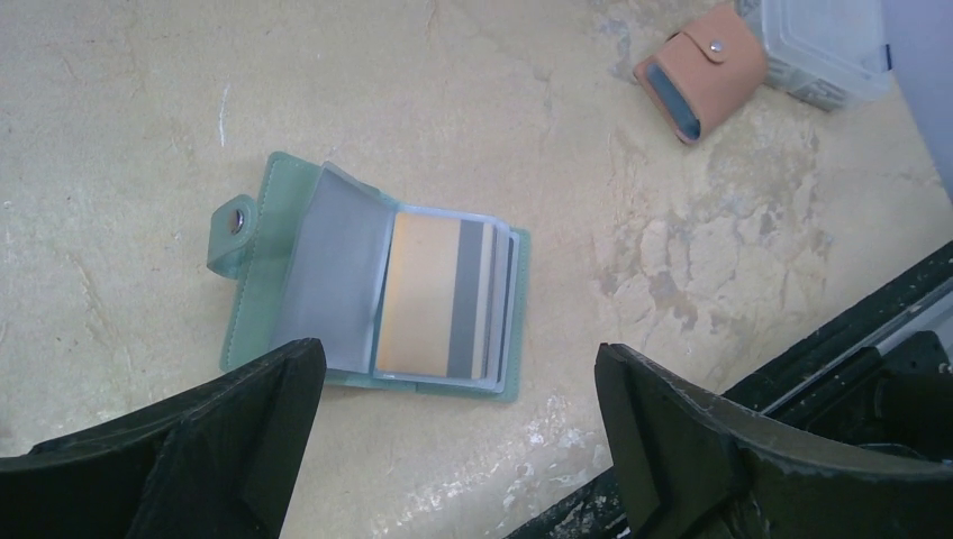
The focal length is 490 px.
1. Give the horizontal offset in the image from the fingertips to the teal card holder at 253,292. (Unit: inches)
My estimate is 3.7 inches to the left.
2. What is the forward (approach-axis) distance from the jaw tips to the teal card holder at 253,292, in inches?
The teal card holder at 253,292 is 2.1 inches ahead.
